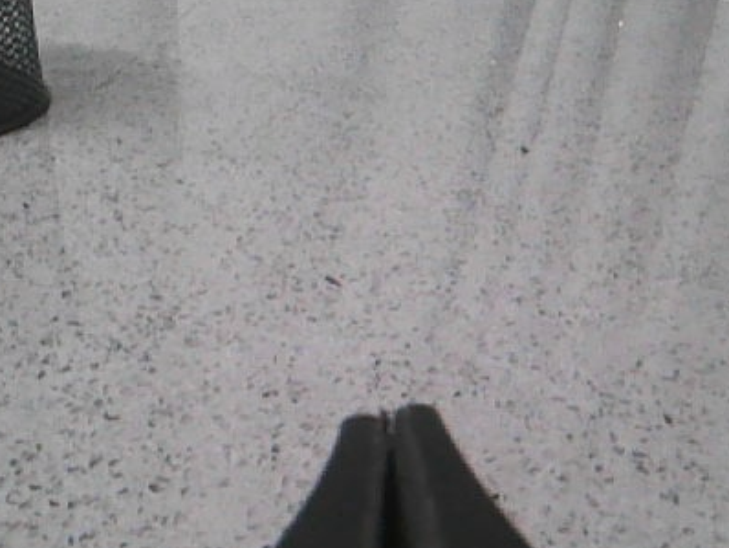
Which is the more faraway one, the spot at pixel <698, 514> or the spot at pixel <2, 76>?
the spot at pixel <2, 76>
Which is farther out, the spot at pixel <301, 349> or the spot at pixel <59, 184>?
the spot at pixel <59, 184>
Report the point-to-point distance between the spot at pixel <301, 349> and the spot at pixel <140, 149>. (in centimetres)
about 13.4 centimeters
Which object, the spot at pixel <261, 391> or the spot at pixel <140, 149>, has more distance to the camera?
the spot at pixel <140, 149>
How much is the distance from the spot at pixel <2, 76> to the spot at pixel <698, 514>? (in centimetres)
about 27.3 centimeters
